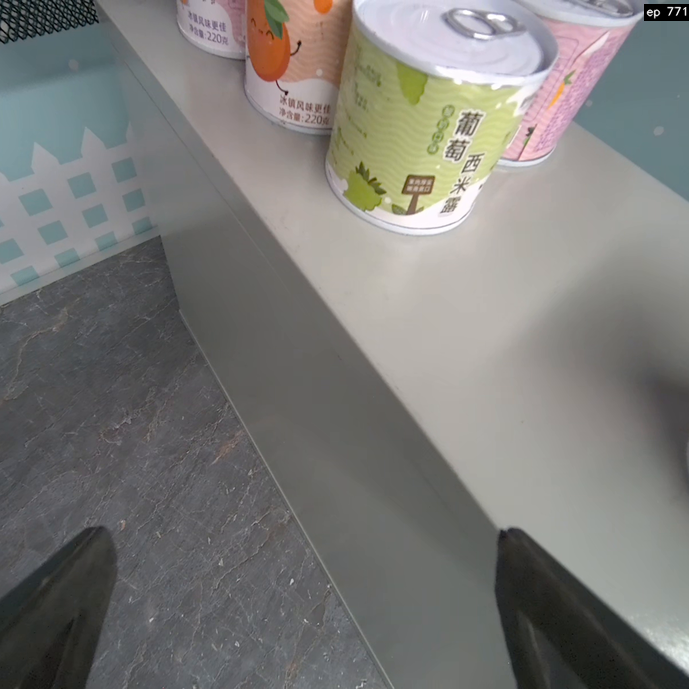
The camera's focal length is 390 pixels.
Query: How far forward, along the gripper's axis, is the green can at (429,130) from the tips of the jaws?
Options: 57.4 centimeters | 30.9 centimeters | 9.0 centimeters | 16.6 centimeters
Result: 9.0 centimeters
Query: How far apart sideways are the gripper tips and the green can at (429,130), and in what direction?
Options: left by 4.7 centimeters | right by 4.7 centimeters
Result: right by 4.7 centimeters
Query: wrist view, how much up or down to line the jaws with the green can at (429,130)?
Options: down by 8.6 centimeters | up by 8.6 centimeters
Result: up by 8.6 centimeters
